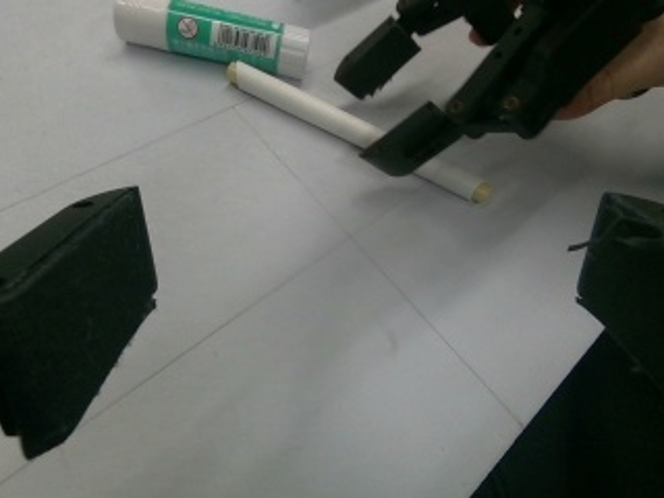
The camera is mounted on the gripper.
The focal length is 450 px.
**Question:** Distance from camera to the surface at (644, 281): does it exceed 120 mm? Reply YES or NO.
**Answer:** NO

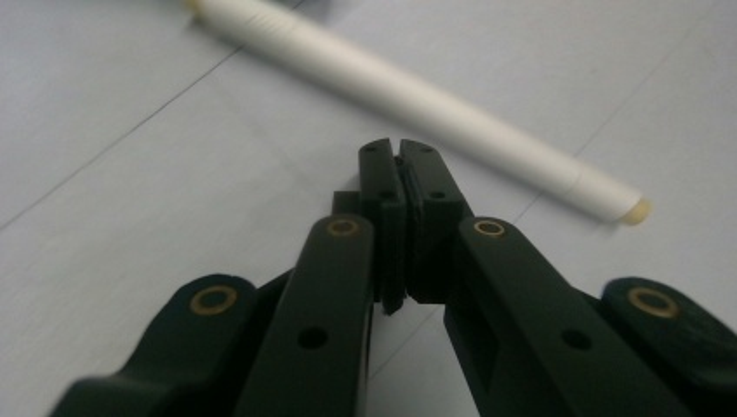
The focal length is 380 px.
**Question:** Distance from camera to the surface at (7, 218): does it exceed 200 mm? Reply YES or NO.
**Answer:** NO

